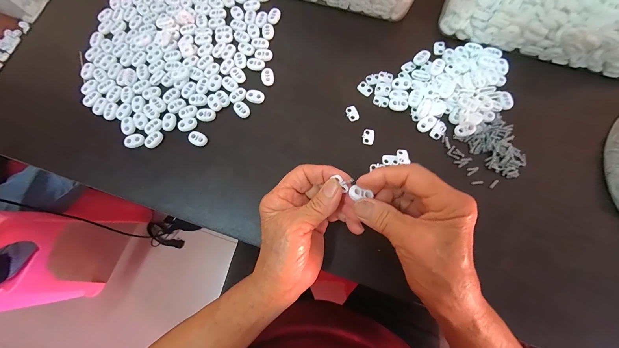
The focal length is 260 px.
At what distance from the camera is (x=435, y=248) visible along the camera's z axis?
17.8 cm

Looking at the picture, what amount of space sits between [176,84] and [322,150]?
0.659ft

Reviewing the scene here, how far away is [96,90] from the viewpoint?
0.325 meters

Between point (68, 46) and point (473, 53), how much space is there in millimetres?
594

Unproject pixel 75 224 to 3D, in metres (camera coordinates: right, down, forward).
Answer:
(-0.800, 0.173, 0.891)

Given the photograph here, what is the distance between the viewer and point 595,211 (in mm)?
286

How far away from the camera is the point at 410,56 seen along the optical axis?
1.080ft

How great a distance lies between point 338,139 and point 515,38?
0.241m

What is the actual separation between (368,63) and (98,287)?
1231 millimetres

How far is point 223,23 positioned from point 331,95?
178 millimetres

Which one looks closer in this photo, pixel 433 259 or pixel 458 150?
pixel 433 259

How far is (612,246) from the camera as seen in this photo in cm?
27.9

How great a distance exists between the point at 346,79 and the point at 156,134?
0.240 m

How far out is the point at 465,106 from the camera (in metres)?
0.303

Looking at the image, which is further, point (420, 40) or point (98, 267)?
point (98, 267)

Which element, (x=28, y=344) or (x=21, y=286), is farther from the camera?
(x=28, y=344)

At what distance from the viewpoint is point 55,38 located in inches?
15.10

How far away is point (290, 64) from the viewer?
13.17 inches

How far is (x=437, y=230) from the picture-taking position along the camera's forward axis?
18.1 cm

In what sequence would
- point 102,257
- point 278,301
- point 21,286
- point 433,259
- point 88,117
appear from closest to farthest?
point 433,259 → point 278,301 → point 88,117 → point 21,286 → point 102,257

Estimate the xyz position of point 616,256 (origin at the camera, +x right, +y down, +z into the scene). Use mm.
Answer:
(328, 88, 278)

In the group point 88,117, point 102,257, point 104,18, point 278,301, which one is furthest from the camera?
point 102,257

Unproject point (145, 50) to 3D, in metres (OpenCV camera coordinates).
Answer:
(-0.211, -0.159, 0.335)
